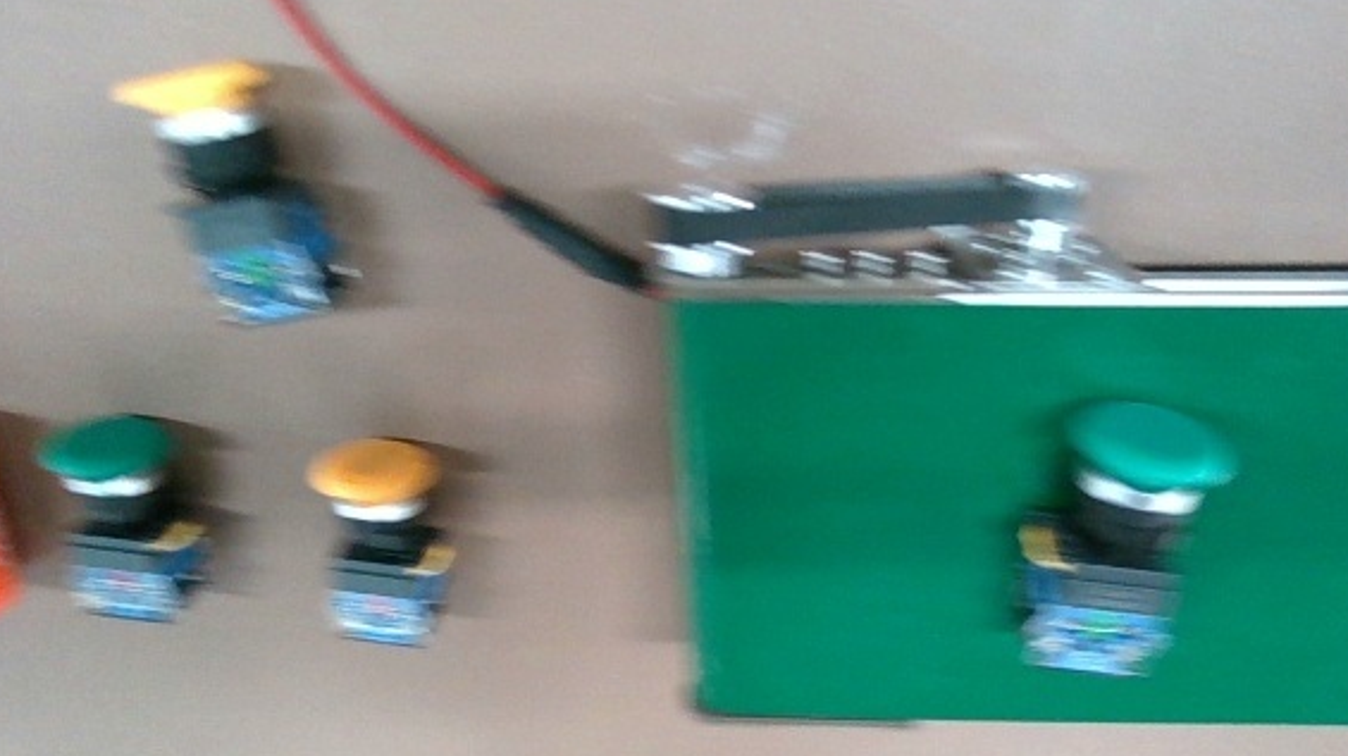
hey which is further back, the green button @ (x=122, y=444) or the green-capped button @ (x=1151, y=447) the green button
